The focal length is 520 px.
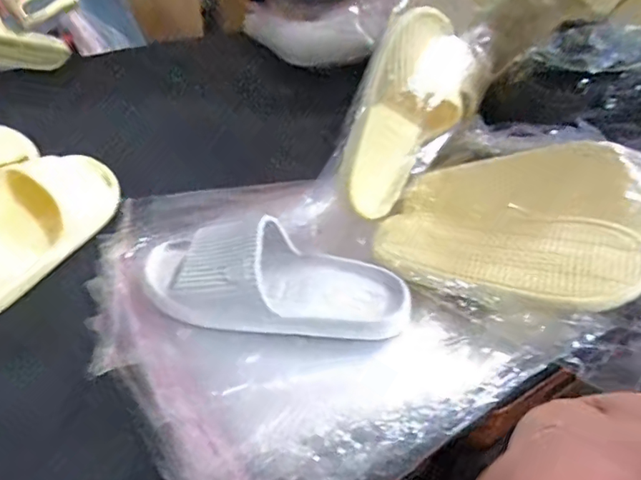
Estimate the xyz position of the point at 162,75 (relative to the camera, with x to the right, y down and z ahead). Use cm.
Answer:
(-33.9, -35.3, 110.6)

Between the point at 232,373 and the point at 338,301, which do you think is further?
the point at 338,301

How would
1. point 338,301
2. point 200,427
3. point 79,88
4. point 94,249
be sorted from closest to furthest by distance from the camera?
1. point 200,427
2. point 338,301
3. point 94,249
4. point 79,88

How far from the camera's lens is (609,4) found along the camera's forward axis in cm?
64.9

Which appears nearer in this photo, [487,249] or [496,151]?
[487,249]

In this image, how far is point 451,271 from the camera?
0.51m

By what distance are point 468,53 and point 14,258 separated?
0.53 meters

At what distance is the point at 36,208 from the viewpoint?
22.23 inches

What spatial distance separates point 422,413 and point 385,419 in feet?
0.11

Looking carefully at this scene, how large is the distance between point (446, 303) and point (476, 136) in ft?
0.69

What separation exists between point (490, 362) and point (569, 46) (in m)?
0.35

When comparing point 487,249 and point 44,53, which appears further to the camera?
point 44,53

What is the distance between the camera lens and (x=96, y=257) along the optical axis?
554mm

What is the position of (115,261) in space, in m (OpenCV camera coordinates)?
(-0.213, 0.023, 0.538)

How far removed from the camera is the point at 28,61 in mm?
931

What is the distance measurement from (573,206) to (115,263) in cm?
46.9

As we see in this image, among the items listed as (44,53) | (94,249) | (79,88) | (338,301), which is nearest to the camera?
(338,301)

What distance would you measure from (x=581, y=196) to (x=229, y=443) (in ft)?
1.33

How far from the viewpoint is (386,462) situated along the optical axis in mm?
398

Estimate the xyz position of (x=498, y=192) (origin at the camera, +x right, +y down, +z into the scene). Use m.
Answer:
(0.188, -0.050, 0.548)

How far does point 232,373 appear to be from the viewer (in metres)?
0.43

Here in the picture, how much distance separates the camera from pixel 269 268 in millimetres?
511

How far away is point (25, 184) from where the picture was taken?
0.56 meters
